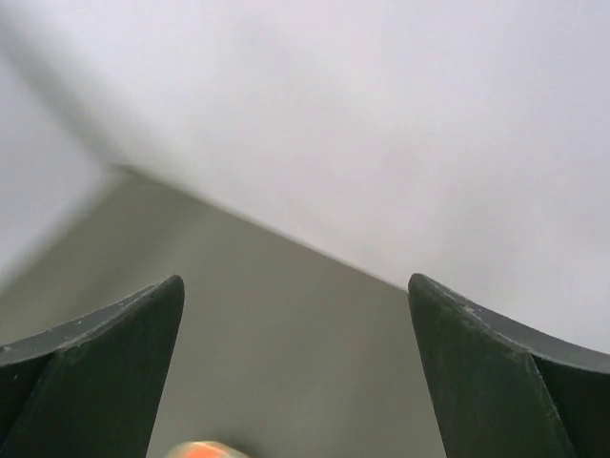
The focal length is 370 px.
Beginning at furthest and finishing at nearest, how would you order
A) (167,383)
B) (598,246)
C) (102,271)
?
1. (102,271)
2. (167,383)
3. (598,246)

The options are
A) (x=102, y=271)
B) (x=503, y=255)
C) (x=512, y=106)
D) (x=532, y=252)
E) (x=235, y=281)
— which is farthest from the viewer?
(x=102, y=271)

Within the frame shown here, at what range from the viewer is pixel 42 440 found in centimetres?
6.9

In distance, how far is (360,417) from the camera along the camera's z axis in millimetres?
436

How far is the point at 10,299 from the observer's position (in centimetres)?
69.0

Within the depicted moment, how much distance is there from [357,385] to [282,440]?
0.11m

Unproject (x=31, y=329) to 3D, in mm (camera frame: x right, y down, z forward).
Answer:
(-468, 167, 633)

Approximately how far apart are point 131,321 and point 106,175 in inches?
33.96

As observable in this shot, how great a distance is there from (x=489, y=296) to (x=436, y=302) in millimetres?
338

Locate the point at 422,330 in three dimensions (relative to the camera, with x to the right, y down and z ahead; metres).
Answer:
(0.042, 0.035, 0.132)

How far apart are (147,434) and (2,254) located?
2.879 feet

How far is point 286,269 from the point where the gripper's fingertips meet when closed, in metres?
0.43

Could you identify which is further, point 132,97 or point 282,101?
point 132,97

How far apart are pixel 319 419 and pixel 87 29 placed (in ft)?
1.82

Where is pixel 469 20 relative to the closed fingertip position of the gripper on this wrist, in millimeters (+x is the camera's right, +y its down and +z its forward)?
(97, -140, 60)

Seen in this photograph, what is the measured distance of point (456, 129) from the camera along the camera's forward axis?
0.27 metres

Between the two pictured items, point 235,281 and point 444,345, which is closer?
point 444,345

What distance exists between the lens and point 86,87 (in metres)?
0.61

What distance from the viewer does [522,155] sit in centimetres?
25.5

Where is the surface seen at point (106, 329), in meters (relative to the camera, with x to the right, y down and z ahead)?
(-0.048, 0.024, 0.090)

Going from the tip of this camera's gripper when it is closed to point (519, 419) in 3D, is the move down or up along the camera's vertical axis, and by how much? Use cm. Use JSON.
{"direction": "down", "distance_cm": 1.7}

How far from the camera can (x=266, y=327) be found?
532 millimetres

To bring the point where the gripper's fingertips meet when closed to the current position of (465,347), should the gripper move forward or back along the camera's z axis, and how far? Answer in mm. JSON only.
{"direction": "back", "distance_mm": 51}

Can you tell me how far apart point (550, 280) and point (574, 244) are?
58 mm

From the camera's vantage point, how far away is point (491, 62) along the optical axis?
0.721 ft

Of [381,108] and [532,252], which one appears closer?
[381,108]

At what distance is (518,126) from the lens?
0.24m
